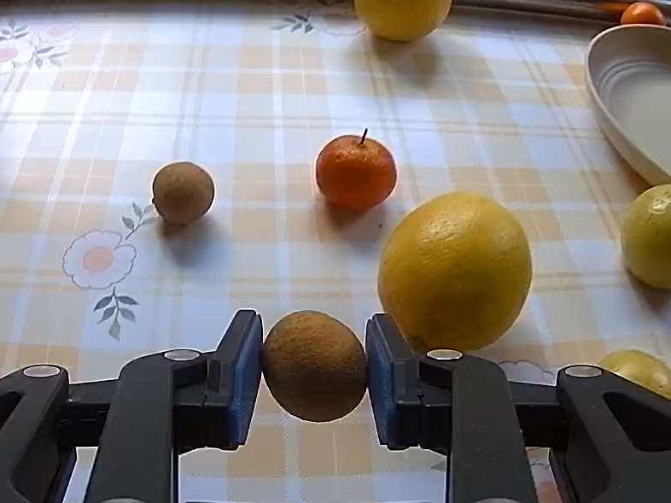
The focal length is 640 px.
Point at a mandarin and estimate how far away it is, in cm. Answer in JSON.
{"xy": [356, 171], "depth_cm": 27.2}
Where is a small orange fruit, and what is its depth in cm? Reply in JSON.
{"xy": [640, 14], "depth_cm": 41.0}
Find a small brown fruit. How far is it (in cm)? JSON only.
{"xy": [314, 365], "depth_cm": 12.0}
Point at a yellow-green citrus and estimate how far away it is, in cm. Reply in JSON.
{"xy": [668, 236], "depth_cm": 24.5}
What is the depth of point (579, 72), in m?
0.392
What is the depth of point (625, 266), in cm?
27.3
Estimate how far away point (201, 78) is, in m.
0.350
